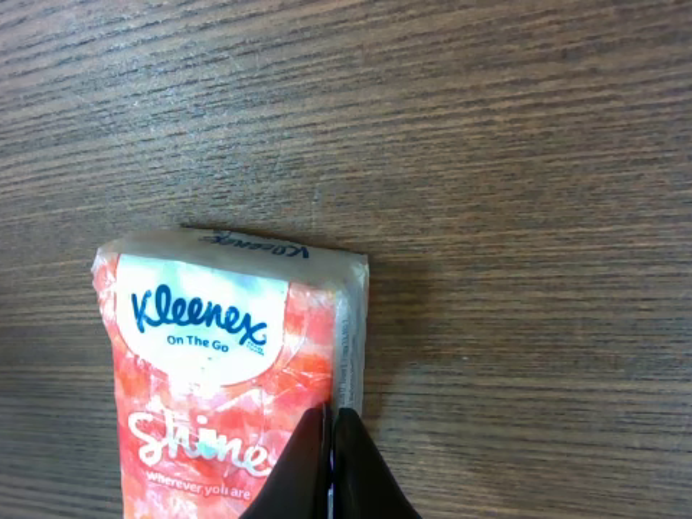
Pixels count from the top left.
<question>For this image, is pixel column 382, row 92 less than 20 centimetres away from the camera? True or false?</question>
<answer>true</answer>
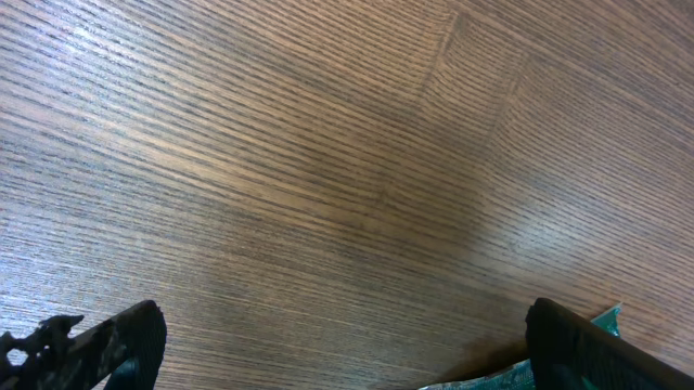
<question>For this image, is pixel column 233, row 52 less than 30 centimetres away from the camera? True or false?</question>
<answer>true</answer>
